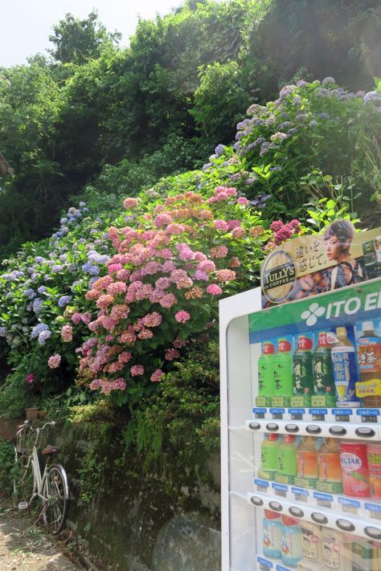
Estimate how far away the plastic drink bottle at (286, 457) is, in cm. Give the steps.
Endpoints: (289, 434), (289, 481)
Real size ≈ 23.2 cm
Apparent size = 481 − 434 = 47 px
Focal length ≈ 430 px
Depth = focal length × real size ÷ apparent size = 430 × 23.2 ÷ 47 = 212.3 cm
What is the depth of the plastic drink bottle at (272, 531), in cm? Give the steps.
Endpoints: (271, 510), (271, 559)
Real size ≈ 25.1 cm
Apparent size = 559 − 510 = 49 px
Depth = focal length × real size ÷ apparent size = 430 × 25.1 ÷ 49 = 220.3 cm
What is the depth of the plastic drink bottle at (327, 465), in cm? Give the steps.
Endpoints: (330, 438), (328, 493)
Real size ≈ 24.7 cm
Apparent size = √((330 − 328)² + (493 − 438)²) = 55 px
Depth = focal length × real size ÷ apparent size = 430 × 24.7 ÷ 55 = 193.1 cm
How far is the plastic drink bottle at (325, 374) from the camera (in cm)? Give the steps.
Endpoints: (323, 331), (323, 407)
Real size ≈ 35.3 cm
Apparent size = 407 − 331 = 76 px
Depth = focal length × real size ÷ apparent size = 430 × 35.3 ÷ 76 = 199.7 cm
